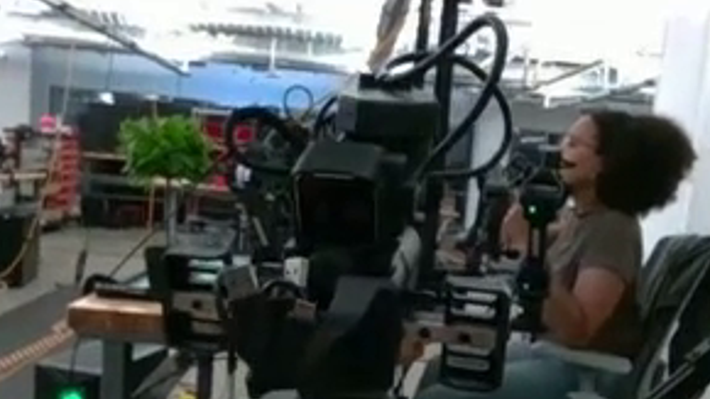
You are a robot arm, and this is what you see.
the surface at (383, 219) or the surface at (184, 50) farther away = the surface at (184, 50)
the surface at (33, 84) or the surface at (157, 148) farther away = the surface at (33, 84)
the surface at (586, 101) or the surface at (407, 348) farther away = the surface at (586, 101)
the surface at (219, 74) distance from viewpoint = 5.53 m
